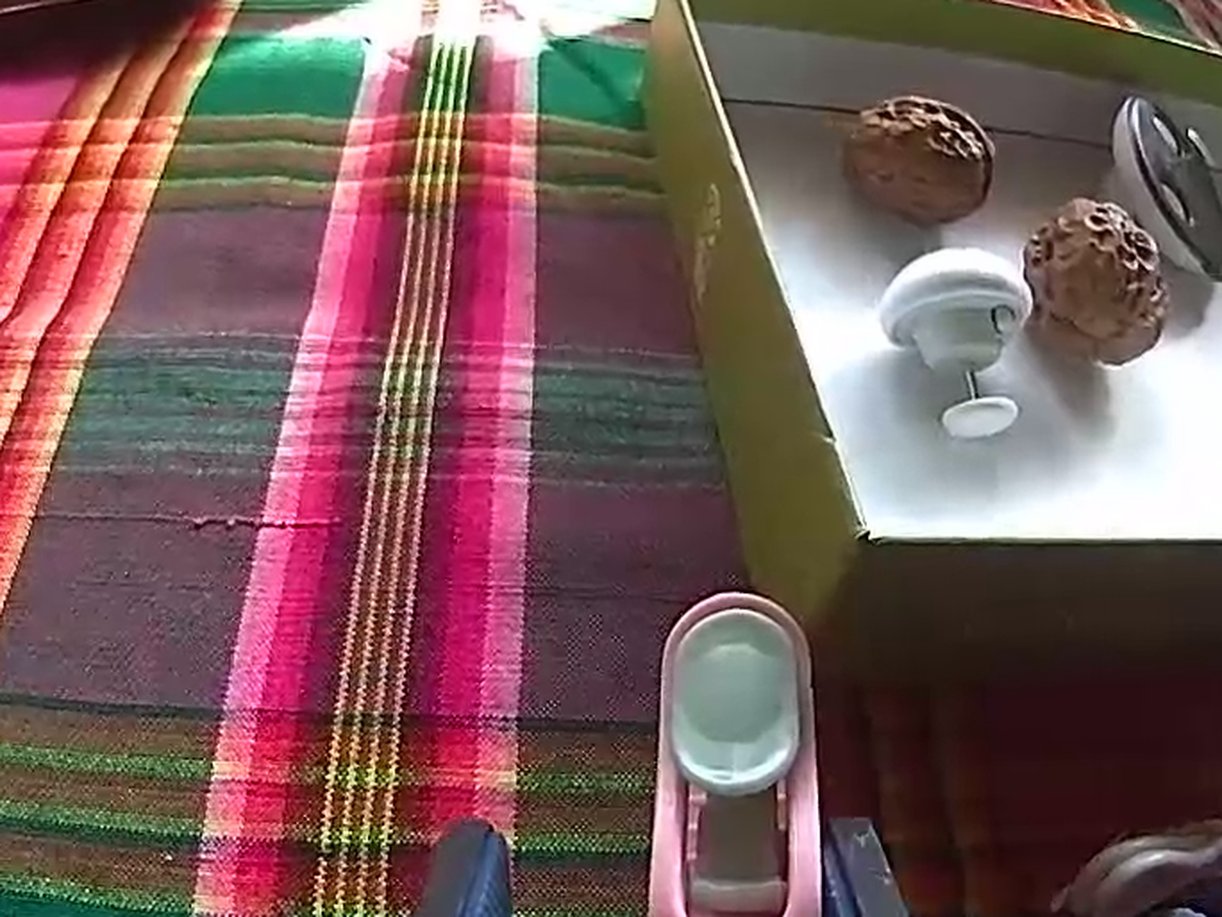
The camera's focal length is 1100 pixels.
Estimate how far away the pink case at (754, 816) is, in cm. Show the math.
Actual size ≈ 1.7 cm
Endpoints: (654, 816), (819, 816)
Size in the image = 819 - 654 = 165 px
Depth = focal length · actual size / size in the image = 1100 · 1.7 / 165 = 11.3 cm
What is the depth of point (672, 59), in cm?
19.1
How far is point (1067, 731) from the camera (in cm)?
15.1
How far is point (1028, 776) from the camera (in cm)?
14.6
